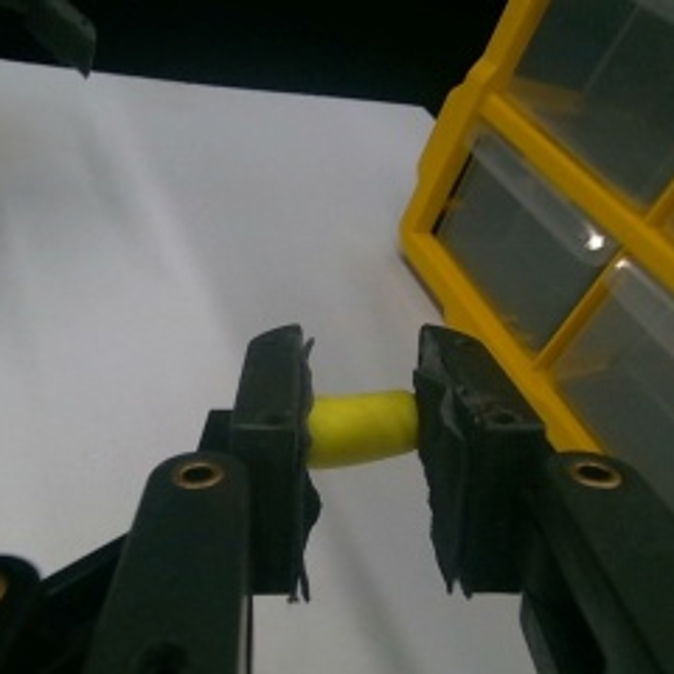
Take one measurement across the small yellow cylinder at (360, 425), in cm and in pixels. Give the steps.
Physical span ≈ 1.1 cm
Edge pixels: (358, 393), (364, 463)
Span in pixels = sqrt((364 - 358)^2 + (463 - 393)^2) = 70 px
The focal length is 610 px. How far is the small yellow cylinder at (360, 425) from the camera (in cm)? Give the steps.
Distance = focal length * physical span / span in pixels = 610 * 1.1 / 70 = 9.6 cm
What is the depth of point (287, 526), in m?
0.078
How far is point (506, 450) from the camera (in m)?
0.075
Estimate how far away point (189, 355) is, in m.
0.300
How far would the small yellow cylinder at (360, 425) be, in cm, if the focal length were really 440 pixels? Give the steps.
Distance = focal length * physical span / span in pixels = 440 * 1.1 / 70 = 6.9 cm
